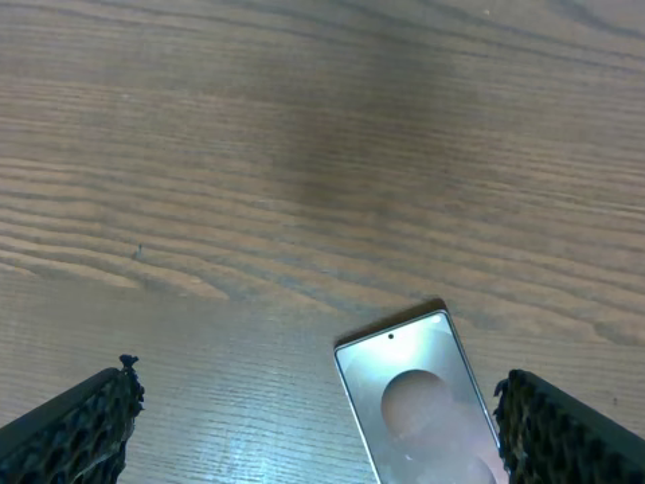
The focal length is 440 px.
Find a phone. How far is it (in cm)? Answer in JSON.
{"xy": [415, 398], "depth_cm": 27.1}
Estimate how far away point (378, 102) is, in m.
0.310
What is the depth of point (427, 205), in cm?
29.8
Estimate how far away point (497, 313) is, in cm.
28.6
